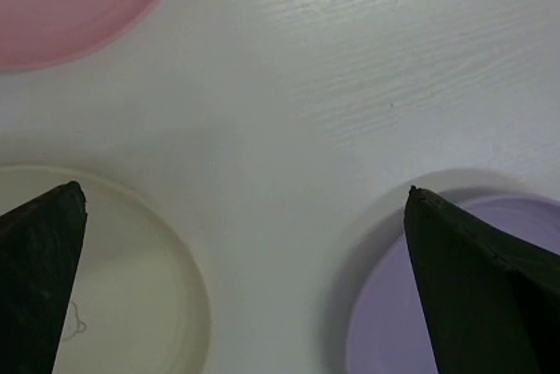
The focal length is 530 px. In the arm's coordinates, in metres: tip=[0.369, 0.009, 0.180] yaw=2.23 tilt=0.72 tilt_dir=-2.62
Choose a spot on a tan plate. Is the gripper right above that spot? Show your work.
Tan plate: at (136, 336)
Going straight down, the gripper lands at: (226, 122)
Error right in the picture ≈ -0.058 m
Error up in the picture ≈ -0.132 m
Picture right, in the arm's axes = (cos(yaw), sin(yaw)) = (cos(2.23), sin(2.23)) = (-0.612, 0.790)
Picture up, in the arm's axes = (-sin(yaw), cos(yaw)) = (-0.790, -0.612)
Move = error right × picture right + error up × picture up = -0.058 × (-0.612, 0.790) + (-0.132) × (-0.790, -0.612) = (0.140, 0.035) m
Goal = tip + move = (0.369, 0.009) + (0.140, 0.035) = (0.509, 0.044) m
Distance to move = √(0.140² + 0.035²) = 0.144 m
Lined up (within 0.02 m)? 0.144 ≥ 0.02, so no
